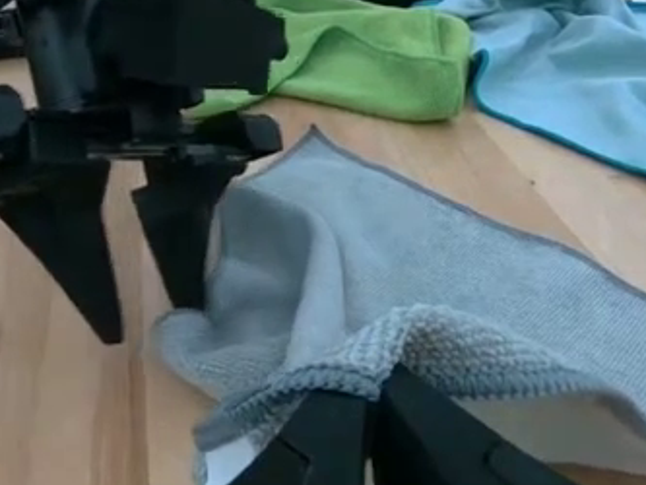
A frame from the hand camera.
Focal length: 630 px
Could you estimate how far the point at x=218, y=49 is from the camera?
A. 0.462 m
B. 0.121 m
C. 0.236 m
C
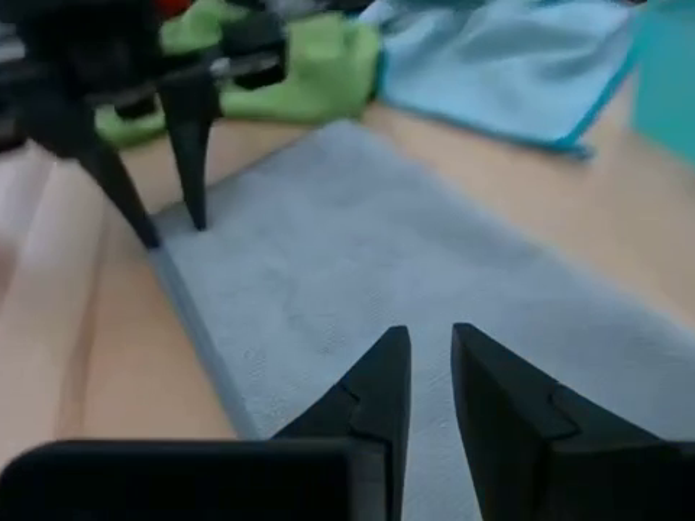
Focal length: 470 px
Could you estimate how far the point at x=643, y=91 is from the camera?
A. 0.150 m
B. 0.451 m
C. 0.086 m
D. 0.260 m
D
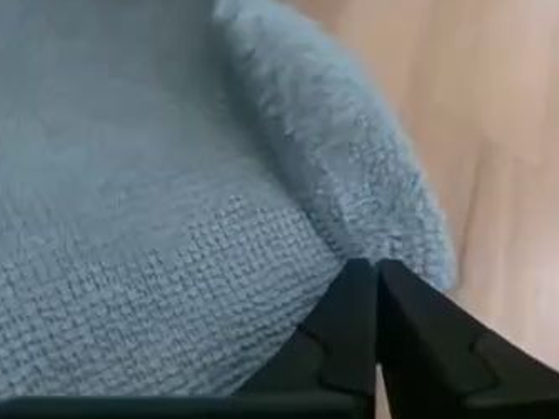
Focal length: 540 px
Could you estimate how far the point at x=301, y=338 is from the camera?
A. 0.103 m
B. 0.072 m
B
